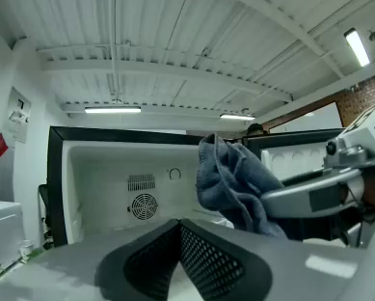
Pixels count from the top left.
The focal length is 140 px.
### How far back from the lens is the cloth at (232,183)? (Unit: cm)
14.4 centimeters

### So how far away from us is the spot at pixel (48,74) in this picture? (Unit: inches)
68.3 inches

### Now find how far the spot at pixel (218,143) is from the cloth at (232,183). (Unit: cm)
4.8 centimeters

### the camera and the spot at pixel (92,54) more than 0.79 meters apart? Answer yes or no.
Yes

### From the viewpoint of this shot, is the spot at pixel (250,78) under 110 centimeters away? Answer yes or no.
No

